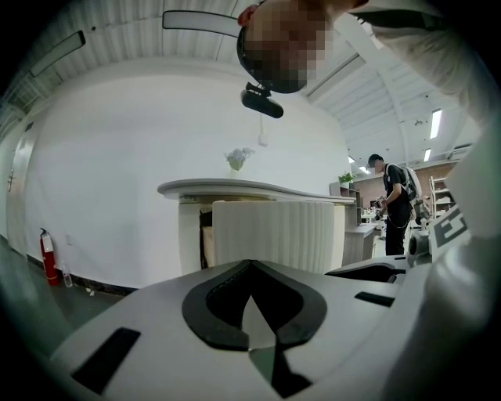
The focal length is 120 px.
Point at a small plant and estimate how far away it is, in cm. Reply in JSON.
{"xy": [236, 157], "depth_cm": 68.2}
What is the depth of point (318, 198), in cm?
51.8
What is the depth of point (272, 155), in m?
1.08
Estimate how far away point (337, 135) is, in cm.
177.2
